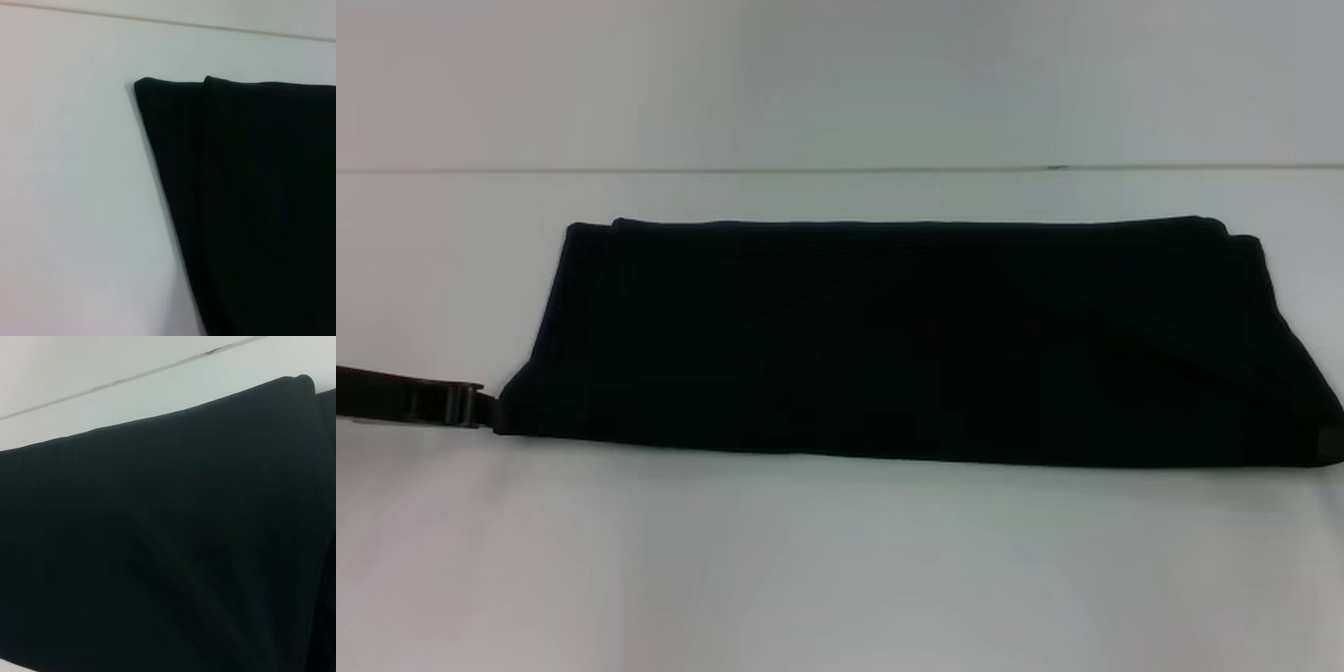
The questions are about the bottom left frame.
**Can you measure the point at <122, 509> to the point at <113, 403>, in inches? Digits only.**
5.6

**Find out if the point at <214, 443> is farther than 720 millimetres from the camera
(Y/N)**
N

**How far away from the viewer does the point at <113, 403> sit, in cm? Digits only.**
43.6

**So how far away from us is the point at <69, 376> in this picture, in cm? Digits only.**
52.3

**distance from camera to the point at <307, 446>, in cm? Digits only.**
28.6

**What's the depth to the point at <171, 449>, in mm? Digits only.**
349

